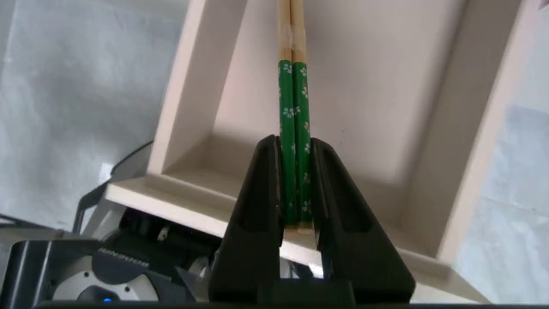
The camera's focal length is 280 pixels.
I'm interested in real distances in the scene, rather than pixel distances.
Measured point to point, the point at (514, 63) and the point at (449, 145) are 9.6 centimeters apart.
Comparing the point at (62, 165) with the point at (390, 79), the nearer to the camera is the point at (390, 79).
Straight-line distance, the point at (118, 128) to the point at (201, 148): 57.7 centimeters.
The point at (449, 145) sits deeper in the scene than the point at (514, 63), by 5.9 centimeters.
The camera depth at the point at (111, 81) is 81.5 centimeters.
